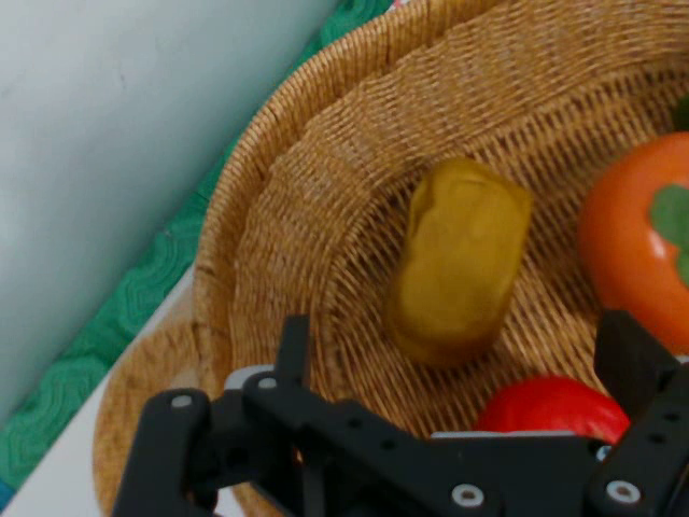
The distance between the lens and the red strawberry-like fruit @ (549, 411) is 237 mm.
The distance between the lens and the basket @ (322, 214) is 318 mm.
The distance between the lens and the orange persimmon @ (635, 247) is 252 mm.
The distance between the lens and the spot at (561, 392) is 242 mm.
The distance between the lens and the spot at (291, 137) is 280 mm.
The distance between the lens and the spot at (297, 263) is 310 mm.
